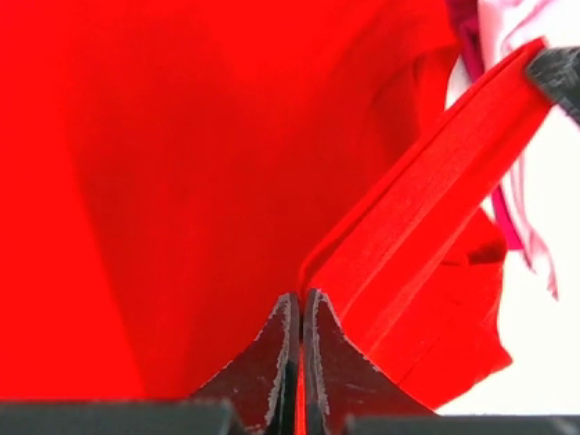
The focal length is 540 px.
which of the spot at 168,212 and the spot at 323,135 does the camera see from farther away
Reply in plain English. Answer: Between the spot at 323,135 and the spot at 168,212, the one that lies farther from the camera is the spot at 323,135.
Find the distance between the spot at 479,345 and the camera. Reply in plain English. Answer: The spot at 479,345 lies at roughly 366 millimetres from the camera.
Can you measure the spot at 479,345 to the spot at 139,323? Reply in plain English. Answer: The straight-line distance between the spot at 479,345 and the spot at 139,323 is 232 millimetres.
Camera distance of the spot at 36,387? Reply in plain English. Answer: The distance between the lens and the spot at 36,387 is 236 millimetres.
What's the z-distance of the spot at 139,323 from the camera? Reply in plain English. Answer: The camera sees the spot at 139,323 at a depth of 258 millimetres.
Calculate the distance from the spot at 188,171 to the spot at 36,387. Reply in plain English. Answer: The actual distance between the spot at 188,171 and the spot at 36,387 is close to 119 millimetres.
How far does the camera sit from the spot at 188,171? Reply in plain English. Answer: The spot at 188,171 lies at roughly 270 millimetres from the camera.
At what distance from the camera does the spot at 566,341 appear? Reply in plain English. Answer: From the lens, the spot at 566,341 is about 431 millimetres away.
